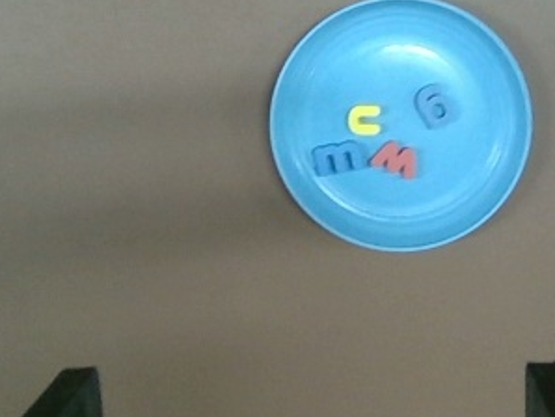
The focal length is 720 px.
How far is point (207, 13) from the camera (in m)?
0.561
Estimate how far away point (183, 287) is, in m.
0.599
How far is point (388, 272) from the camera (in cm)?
59.0
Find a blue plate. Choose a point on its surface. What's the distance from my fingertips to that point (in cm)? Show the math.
Where the fingertips would meet: pixel (316, 375), depth ≈ 16.4 cm
Blue plate: pixel (403, 118), depth ≈ 56.3 cm
Ahead = object depth − fingertip depth = 56.3 − 16.4 = 39.9 cm
Right of the fingertips ≈ 4.2 cm
Down from the fingertips ≈ -5.6 cm
Total distance = √(ahead² + right² + down²) = √(39.9² + 4.2² + (-5.6)²) = 40.5 cm
